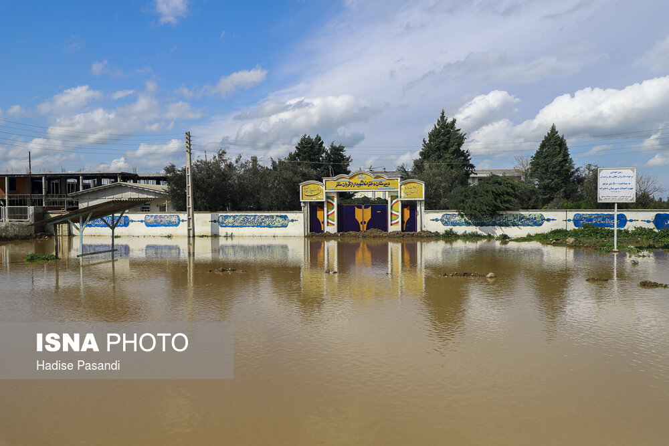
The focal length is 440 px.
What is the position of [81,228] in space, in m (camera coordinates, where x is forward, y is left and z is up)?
(19.17, 11.09, -0.23)

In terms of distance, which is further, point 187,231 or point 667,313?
point 187,231

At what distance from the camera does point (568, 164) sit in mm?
57938

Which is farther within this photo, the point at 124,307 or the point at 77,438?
the point at 124,307

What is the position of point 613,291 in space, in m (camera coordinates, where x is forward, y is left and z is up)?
(11.98, -7.64, -1.88)

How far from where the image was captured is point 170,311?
32.8ft

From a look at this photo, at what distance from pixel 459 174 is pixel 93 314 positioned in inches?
1884

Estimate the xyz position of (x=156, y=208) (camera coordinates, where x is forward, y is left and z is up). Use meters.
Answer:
(44.41, 18.08, 1.49)

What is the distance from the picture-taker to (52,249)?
24.9 meters

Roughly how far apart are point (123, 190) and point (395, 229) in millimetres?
30145

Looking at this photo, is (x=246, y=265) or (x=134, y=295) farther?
(x=246, y=265)

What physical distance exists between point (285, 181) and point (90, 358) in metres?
36.2

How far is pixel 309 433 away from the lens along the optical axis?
485 cm

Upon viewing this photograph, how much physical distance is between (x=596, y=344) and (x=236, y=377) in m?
6.12

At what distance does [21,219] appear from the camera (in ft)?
113

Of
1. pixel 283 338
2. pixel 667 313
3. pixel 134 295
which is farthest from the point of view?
pixel 134 295

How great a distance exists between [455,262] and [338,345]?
11715mm

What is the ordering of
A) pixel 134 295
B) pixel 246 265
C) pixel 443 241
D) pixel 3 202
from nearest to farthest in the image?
pixel 134 295 < pixel 246 265 < pixel 443 241 < pixel 3 202

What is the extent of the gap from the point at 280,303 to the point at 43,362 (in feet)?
16.6

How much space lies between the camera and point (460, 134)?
6012 centimetres

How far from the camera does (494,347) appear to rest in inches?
294

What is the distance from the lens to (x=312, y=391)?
5871mm

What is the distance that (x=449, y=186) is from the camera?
150 feet
